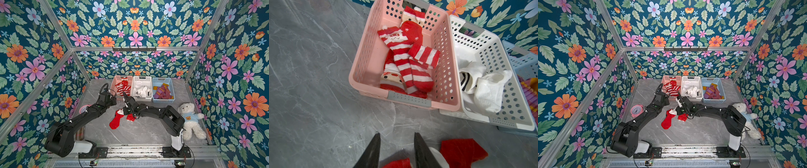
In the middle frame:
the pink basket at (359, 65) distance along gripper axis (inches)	4
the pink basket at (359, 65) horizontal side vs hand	left
